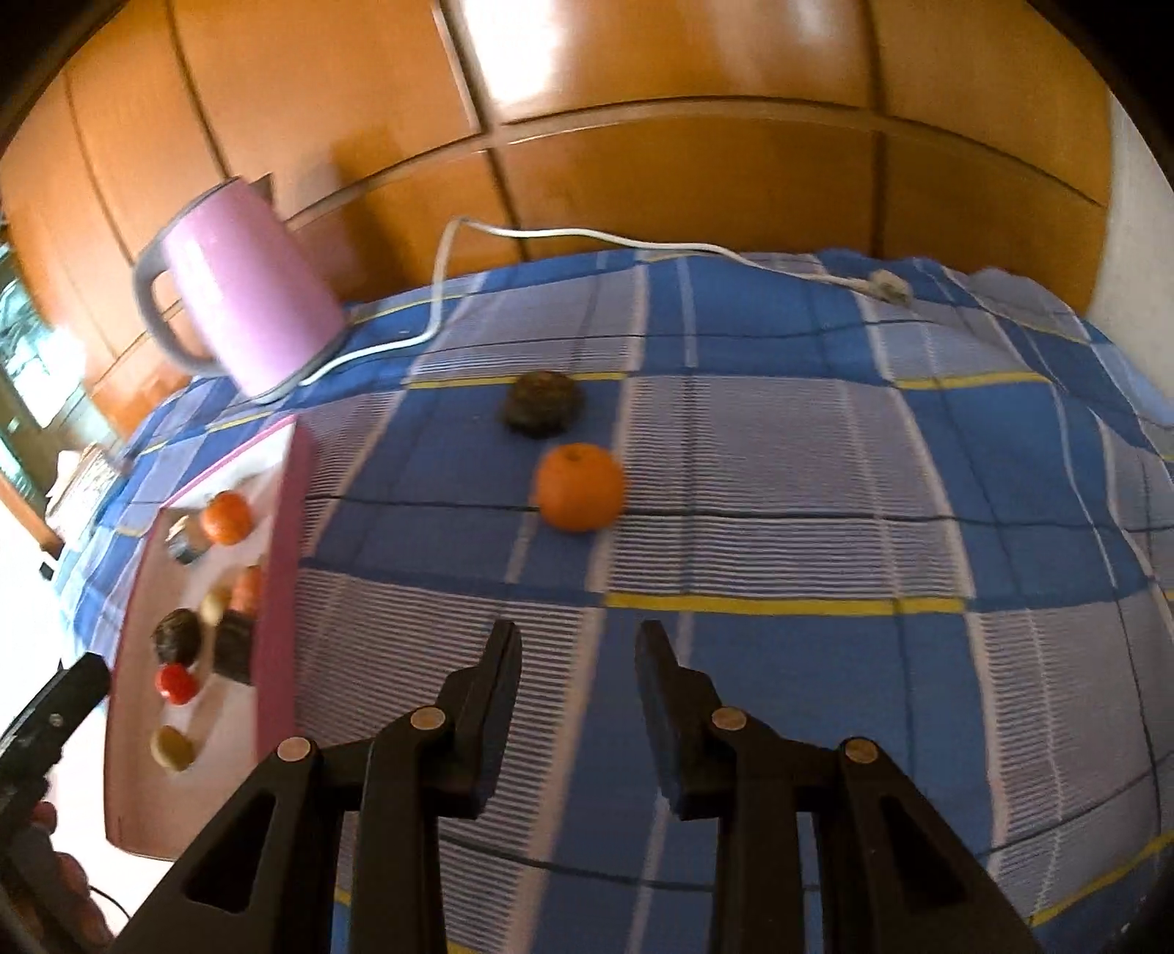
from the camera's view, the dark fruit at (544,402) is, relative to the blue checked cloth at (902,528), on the left.
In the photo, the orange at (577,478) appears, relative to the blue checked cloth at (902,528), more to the left.
